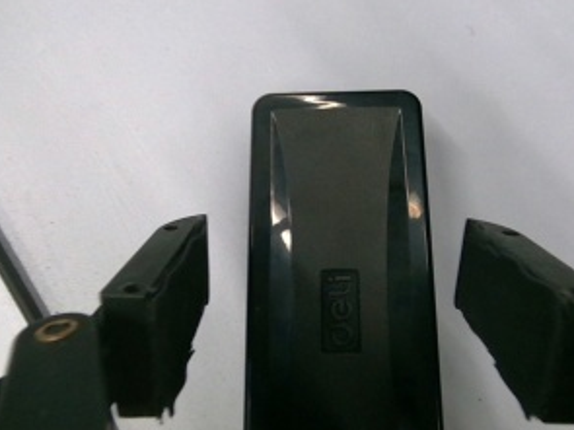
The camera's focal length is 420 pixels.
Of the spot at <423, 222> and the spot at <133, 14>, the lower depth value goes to the spot at <423, 222>.
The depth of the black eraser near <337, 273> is 11.3 centimetres.
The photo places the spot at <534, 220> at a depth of 13.8 centimetres.
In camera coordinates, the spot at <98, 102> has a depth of 15.7 centimetres.
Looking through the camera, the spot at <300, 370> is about 10.8 centimetres away.
